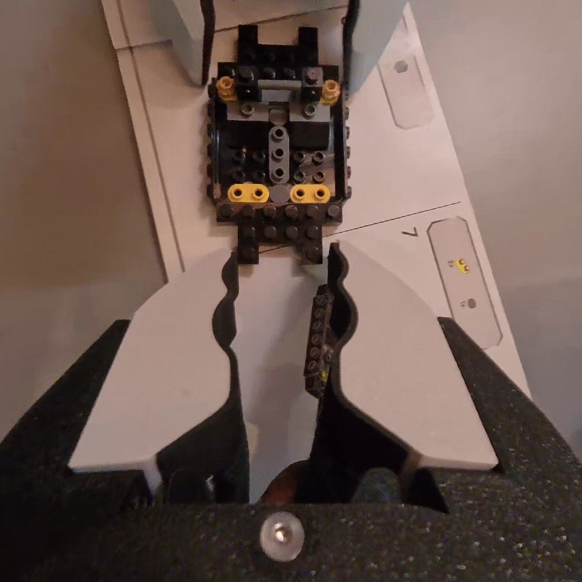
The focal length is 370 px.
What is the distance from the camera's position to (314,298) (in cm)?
14.9

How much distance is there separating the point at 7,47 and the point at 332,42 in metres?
0.137

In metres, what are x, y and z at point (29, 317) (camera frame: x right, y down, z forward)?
(-0.102, 0.010, 0.146)

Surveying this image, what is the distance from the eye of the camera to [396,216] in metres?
0.155

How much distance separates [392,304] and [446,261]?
71 millimetres

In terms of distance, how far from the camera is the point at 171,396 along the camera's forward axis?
7.4cm

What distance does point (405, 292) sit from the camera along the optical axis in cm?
10.3

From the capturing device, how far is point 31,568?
51 mm

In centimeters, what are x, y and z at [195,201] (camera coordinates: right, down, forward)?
(-3.9, -3.7, 15.0)

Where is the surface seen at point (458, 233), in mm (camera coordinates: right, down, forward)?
(70, -25, 156)

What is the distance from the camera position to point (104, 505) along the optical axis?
5.8cm

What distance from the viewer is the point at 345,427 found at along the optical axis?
0.235 feet

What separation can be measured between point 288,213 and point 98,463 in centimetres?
10.3

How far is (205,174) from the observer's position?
0.151 meters

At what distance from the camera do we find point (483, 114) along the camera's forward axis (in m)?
0.161
